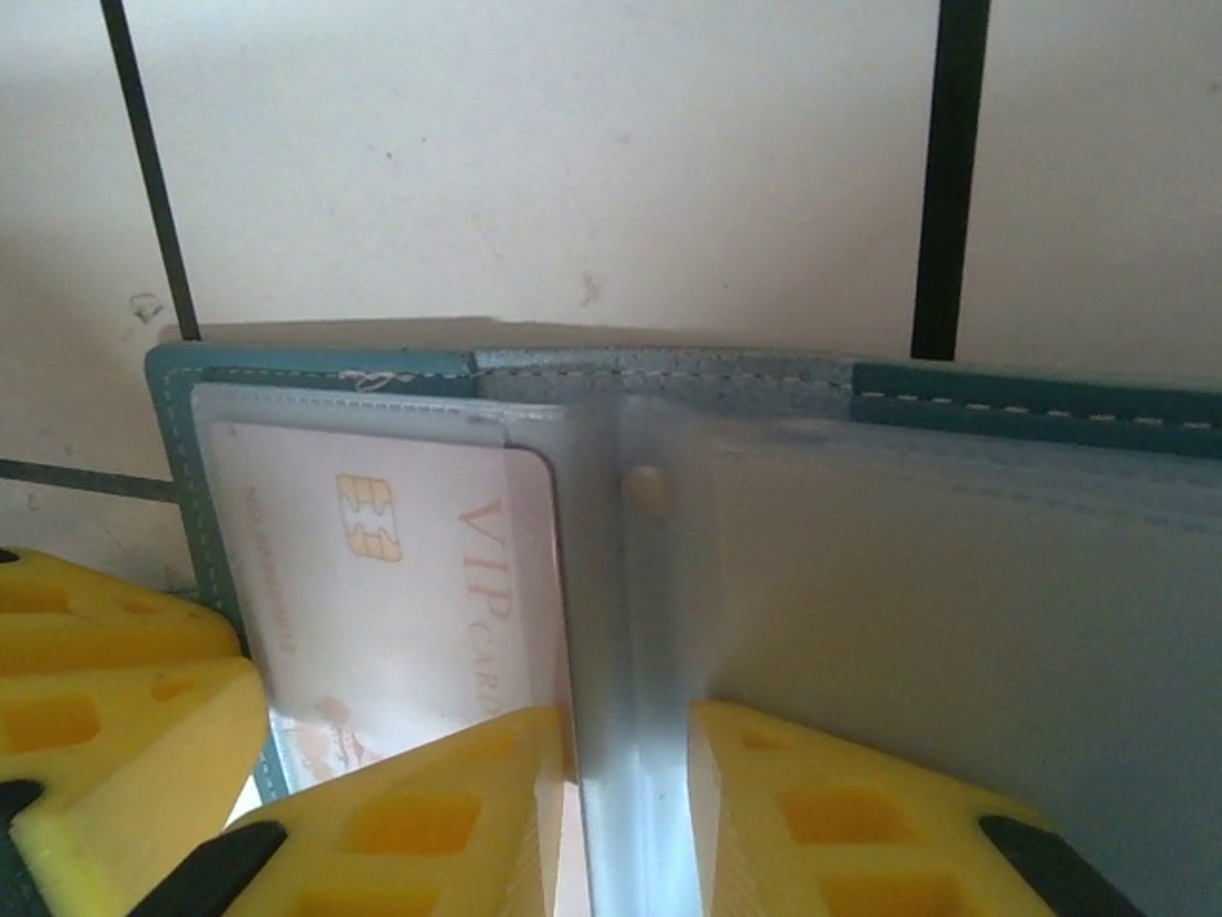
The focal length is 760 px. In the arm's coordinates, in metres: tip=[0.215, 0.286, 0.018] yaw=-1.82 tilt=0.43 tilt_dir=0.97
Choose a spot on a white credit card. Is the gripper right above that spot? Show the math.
White credit card: pixel (396, 574)
Going straight down, the gripper lands at: (632, 736)
Gap right in the picture ≈ -0.033 m
Gap up in the picture ≈ 0.017 m
Picture right, in the arm's axes = (cos(yaw), sin(yaw)) = (cos(-1.82), sin(-1.82)) = (-0.247, -0.969)
Picture up, in the arm's axes = (-sin(yaw), cos(yaw)) = (0.969, -0.247)
Move = gap right · picture right + gap up · picture up = -0.033 · (-0.247, -0.969) + 0.017 · (0.969, -0.247) = (0.025, 0.028) m
Target = tip + move = (0.215, 0.286) + (0.025, 0.028) = (0.240, 0.314) m
Distance to move = √(0.025² + 0.028²) = 0.038 m
Lined up (within 0.02 m)? 0.038 ≥ 0.02, so no
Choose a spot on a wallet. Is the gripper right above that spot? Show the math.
Wallet: pixel (951, 568)
Going straight down, the gripper lands at: (632, 736)
Gap right in the picture ≈ 0.034 m
Gap up in the picture ≈ 0.028 m
Picture right, in the arm's axes = (cos(yaw), sin(yaw)) = (cos(-1.82), sin(-1.82)) = (-0.247, -0.969)
Picture up, in the arm's axes = (-sin(yaw), cos(yaw)) = (0.969, -0.247)
Move = gap right · picture right + gap up · picture up = 0.034 · (-0.247, -0.969) + 0.028 · (0.969, -0.247) = (0.019, -0.040) m
Target = tip + move = (0.215, 0.286) + (0.019, -0.040) = (0.234, 0.246) m
Distance to move = √(0.019² + (-0.040)²) = 0.044 m
Lined up (within 0.02 m)? 0.044 ≥ 0.02, so no
